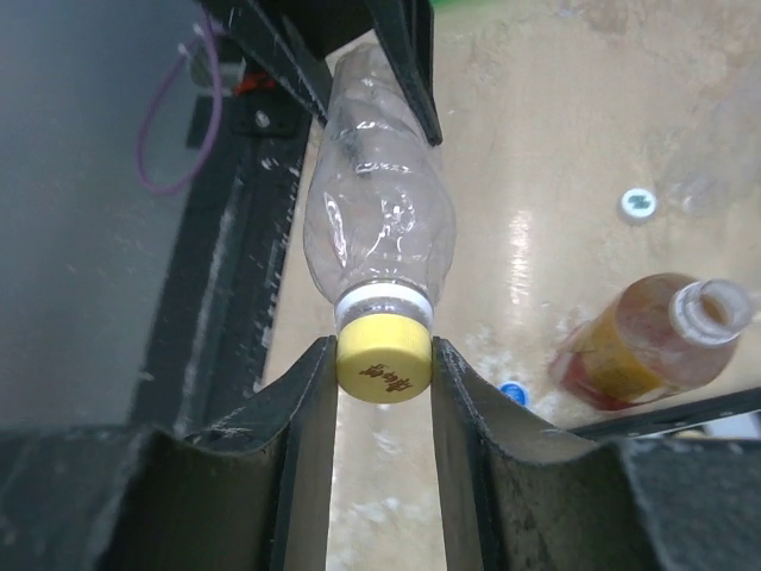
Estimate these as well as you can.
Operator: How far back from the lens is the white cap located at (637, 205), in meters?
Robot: 0.411 meters
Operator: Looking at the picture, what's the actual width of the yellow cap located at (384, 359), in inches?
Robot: 1.1 inches
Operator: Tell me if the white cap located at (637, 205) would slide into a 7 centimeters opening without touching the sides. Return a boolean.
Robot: True
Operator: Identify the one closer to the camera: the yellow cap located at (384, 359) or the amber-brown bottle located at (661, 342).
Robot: The yellow cap
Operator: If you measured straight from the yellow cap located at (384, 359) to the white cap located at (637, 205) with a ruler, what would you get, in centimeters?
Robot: 36.9 centimeters
